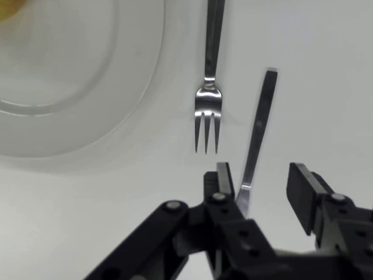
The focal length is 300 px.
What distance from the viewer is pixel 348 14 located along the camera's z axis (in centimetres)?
24.1

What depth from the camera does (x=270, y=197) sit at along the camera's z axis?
0.294 meters

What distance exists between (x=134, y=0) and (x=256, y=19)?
0.099 m

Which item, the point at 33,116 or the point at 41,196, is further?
the point at 41,196

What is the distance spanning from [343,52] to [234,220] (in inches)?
8.45

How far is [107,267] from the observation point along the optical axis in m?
0.085

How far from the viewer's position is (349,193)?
28.5 cm

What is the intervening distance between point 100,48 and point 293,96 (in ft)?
0.566

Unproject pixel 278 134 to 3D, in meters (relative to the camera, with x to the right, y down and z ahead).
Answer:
(0.086, -0.006, 0.275)

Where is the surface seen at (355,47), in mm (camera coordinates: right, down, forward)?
(142, -77, 247)

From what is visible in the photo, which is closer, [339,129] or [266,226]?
[339,129]

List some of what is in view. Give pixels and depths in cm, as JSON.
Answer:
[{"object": "silver knife", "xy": [259, 124], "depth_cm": 27.3}]

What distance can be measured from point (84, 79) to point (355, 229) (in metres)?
0.242

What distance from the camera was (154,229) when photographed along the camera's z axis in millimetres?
104

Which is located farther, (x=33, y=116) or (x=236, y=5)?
(x=33, y=116)

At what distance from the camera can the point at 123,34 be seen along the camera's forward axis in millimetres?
252

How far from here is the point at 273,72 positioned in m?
0.258

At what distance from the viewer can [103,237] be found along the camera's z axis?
0.326 metres
